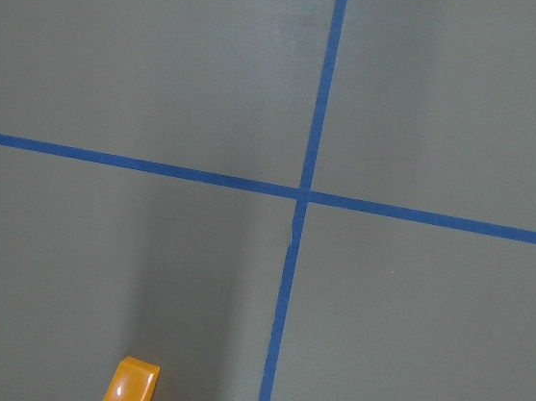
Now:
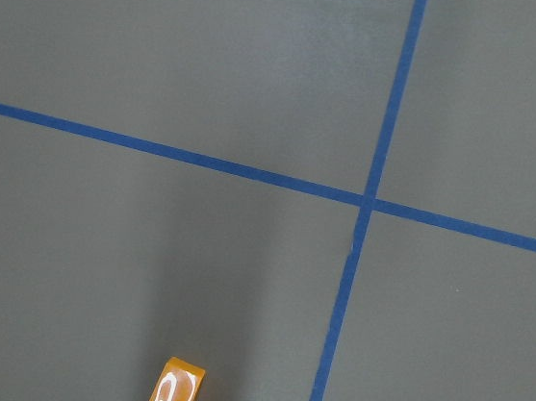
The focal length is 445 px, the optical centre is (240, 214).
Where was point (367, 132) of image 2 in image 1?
[298, 129]
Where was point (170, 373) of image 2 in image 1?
[124, 371]
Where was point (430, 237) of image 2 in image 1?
[364, 223]
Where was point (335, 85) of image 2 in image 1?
[266, 86]
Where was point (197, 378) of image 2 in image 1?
[152, 375]
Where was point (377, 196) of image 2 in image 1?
[312, 188]
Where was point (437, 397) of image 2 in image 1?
[381, 376]
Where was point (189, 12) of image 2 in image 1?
[124, 26]
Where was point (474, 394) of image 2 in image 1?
[416, 370]
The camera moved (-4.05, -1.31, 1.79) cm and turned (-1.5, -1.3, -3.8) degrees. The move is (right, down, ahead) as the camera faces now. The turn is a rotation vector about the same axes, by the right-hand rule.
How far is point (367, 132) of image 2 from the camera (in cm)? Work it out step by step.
In image 1: (298, 129)
Lens distortion: small
Without the rotation = (298, 129) rotated by (1.5, 1.3, 3.8) degrees = (315, 121)
Shift in x = 315 - 367 = -52 px
Pixels from centre = 315 - 240 = 75 px
Depth = (focal length × move right - pixels from centre × move ahead) / shift = (445 × (-4.05) - 75 × 1.79) / (-52) = (-1802.25 - 134.25) / (-52) = -1936.5 / (-52) = 37.2 cm
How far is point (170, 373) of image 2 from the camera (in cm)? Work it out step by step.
In image 1: (124, 371)
Lens distortion: small
Without the rotation = (124, 371) rotated by (1.5, 1.3, 3.8) degrees = (126, 350)
Shift in x = 126 - 170 = -44 px
Pixels from centre = 126 - 240 = -114 px
Depth = (focal length × move right - pixels from centre × move ahead) / shift = (445 × (-4.05) - (-114) × 1.79) / (-44) = (-1802.25 - (-204.06)) / (-44) = -1598.19 / (-44) = 36.3 cm
